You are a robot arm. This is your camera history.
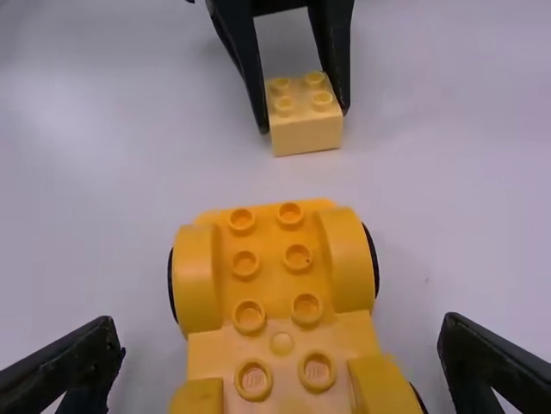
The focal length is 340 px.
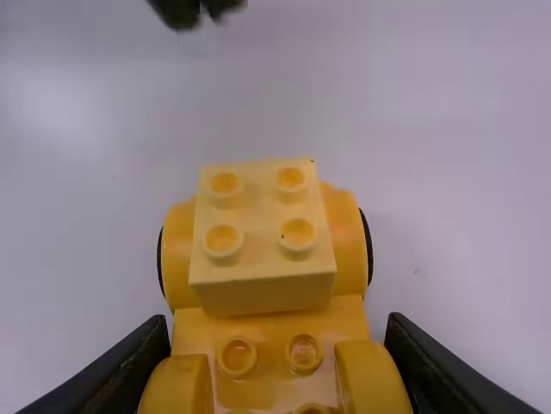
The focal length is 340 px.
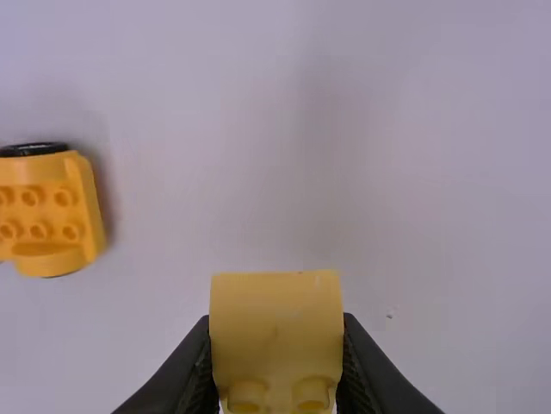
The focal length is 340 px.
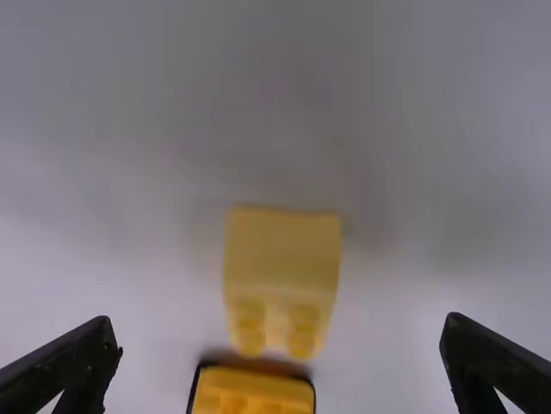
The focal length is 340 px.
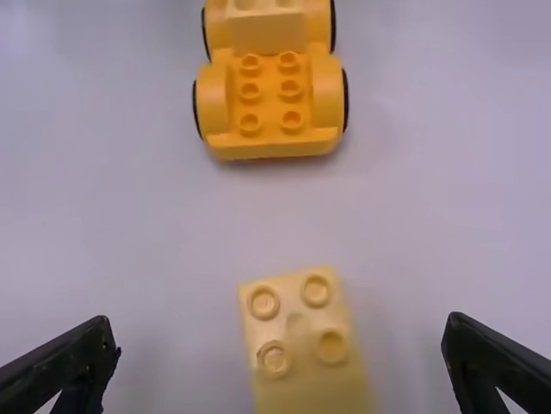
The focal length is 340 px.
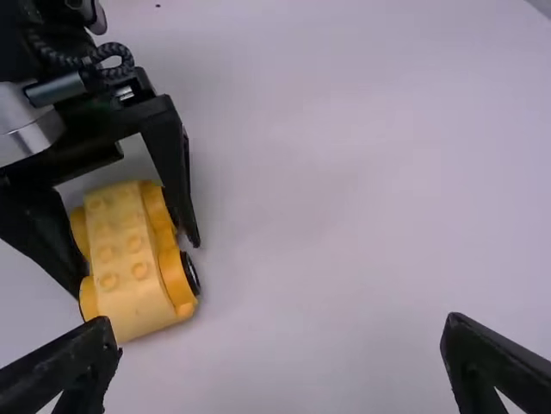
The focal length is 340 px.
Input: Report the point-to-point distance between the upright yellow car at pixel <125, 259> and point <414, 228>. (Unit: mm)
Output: 179 mm
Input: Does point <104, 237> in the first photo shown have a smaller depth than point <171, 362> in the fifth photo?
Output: No
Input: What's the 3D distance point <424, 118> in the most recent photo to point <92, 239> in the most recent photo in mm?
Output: 254 mm
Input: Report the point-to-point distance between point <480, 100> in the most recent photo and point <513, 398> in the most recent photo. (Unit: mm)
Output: 280 mm
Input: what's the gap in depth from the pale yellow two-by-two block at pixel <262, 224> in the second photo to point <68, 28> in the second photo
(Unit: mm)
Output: 148 mm
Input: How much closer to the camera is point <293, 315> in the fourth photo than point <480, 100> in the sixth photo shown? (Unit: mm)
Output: 180 mm
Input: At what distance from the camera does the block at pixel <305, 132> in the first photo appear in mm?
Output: 149 mm
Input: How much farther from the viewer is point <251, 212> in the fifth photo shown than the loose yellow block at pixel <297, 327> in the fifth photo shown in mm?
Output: 38 mm
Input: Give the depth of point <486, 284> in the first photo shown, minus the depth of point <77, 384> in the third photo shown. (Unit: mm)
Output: -100 mm
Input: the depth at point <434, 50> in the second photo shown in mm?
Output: 193 mm
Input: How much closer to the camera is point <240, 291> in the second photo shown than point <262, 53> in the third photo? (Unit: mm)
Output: 65 mm
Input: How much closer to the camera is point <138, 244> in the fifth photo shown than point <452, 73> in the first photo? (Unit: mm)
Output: 56 mm
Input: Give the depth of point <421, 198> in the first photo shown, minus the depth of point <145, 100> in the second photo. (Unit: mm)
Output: -40 mm
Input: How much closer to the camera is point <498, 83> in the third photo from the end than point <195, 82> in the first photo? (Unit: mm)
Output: 130 mm
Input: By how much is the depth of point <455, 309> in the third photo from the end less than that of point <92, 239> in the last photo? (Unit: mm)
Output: 58 mm
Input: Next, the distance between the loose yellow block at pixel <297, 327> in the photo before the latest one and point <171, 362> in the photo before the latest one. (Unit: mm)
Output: 48 mm
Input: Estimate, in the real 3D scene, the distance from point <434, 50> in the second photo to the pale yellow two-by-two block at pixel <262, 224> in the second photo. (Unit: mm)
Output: 174 mm
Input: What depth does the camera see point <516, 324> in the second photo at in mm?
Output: 106 mm
